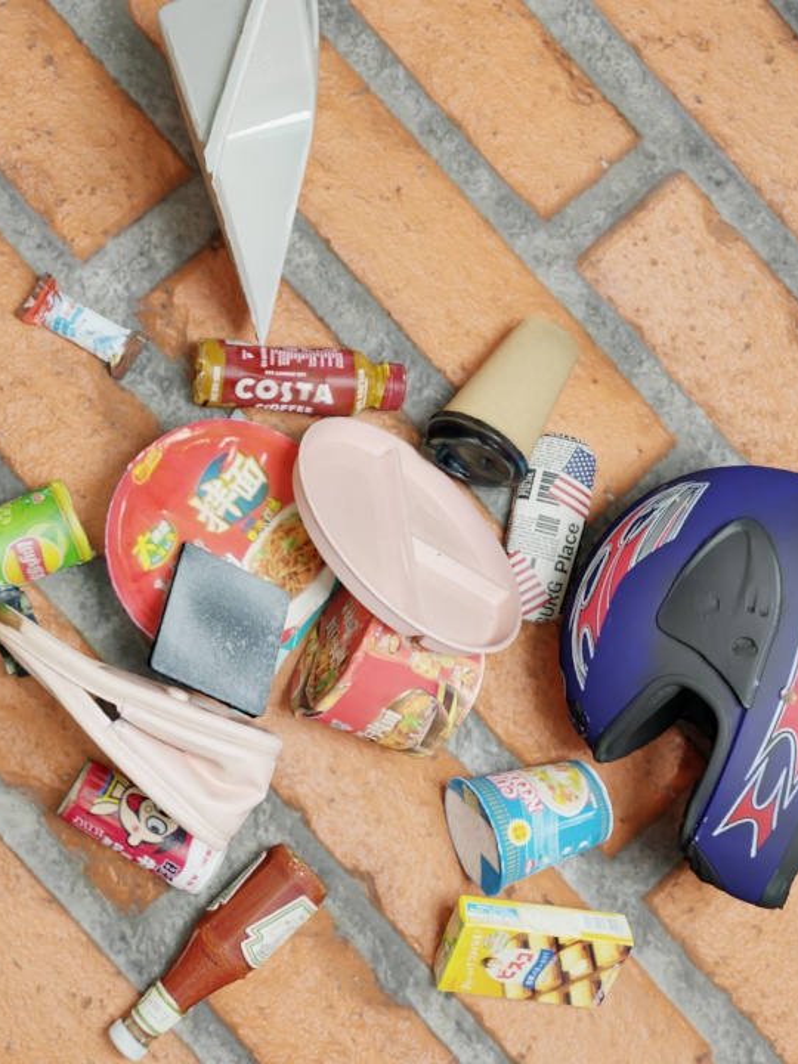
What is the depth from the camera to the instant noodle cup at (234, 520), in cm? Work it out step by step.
Edges: (285, 435), (285, 654)
True size across the view ≈ 17.7 cm
Size in the image = 654 - 435 = 219 px
Focal length ≈ 1360 px
Distance = focal length * true size / size in the image = 1360 * 17.7 / 219 = 109.9 cm
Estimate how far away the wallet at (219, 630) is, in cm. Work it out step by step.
Edges: (239, 567), (204, 695)
True size across the view ≈ 10.1 cm
Size in the image = sqrt((239 - 204)^2 + (695 - 567)^2) = 133 px
Distance = focal length * true size / size in the image = 1360 * 10.1 / 133 = 103.3 cm
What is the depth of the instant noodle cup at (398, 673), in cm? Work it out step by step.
Edges: (303, 643), (463, 721)
True size across the view ≈ 14.2 cm
Size in the image = sqrt((463 - 303)^2 + (721 - 643)^2) = 178 px
Distance = focal length * true size / size in the image = 1360 * 14.2 / 178 = 108.5 cm
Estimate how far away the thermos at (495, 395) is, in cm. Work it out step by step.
Edges: (537, 317), (461, 481)
True size across the view ≈ 15.1 cm
Size in the image = sqrt((537 - 461)^2 + (481 - 317)^2) = 181 px
Distance = focal length * true size / size in the image = 1360 * 15.1 / 181 = 113.5 cm
